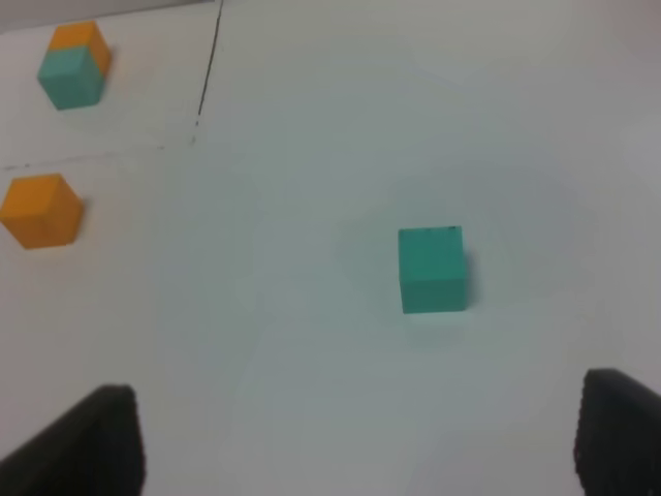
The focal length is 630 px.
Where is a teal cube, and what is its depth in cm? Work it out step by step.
Position in the image: (431, 269)
Endpoints: (431, 227), (436, 313)
Size in pixels = √((436 - 431)² + (313 - 227)²) = 86 px
Real size ≈ 5.5 cm
Depth = focal length × real size / size in pixels = 630 × 5.5 / 86 = 40.3 cm
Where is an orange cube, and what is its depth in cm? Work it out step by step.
Position in the image: (40, 210)
Endpoints: (37, 175), (45, 247)
Size in pixels = √((45 - 37)² + (247 - 175)²) = 72 px
Real size ≈ 5.4 cm
Depth = focal length × real size / size in pixels = 630 × 5.4 / 72 = 47.2 cm
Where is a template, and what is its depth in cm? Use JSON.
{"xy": [134, 124], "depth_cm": 56.6}
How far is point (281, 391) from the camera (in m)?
0.384
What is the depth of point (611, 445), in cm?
10.6
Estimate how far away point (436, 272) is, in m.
0.381
